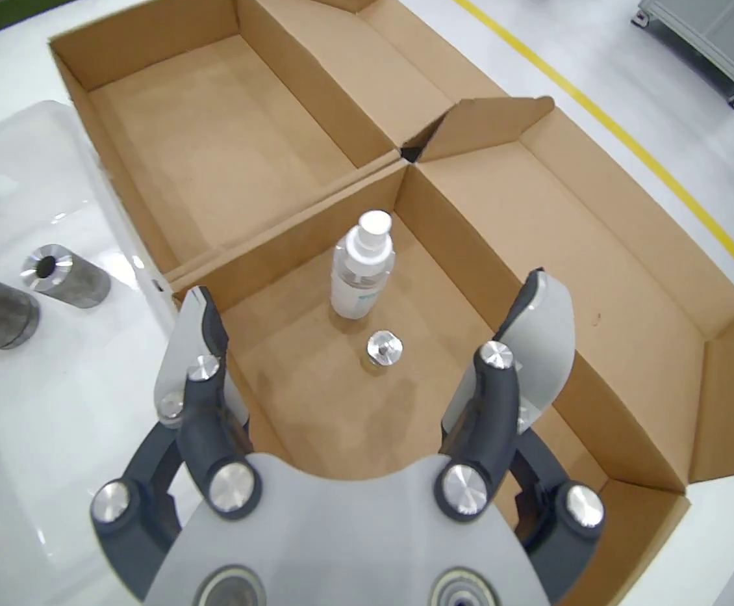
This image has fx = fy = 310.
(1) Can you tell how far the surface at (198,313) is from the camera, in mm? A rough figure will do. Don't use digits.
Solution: one hundred two millimetres
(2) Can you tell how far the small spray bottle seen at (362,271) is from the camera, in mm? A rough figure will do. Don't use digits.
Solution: one hundred seventy-nine millimetres
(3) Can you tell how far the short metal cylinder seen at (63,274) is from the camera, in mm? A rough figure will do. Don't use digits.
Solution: two hundred fourteen millimetres
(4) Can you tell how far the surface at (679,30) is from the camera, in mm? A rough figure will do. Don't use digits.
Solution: one thousand four hundred fifty-five millimetres
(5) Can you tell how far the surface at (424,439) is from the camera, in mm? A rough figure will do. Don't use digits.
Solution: two hundred fifty-six millimetres
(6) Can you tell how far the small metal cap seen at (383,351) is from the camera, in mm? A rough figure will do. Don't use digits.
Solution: two hundred fifty-seven millimetres
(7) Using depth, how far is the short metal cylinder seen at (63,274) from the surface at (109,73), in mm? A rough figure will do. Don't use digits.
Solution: two hundred sixty-eight millimetres
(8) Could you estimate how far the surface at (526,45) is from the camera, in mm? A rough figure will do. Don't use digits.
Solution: one thousand three hundred fifty-nine millimetres
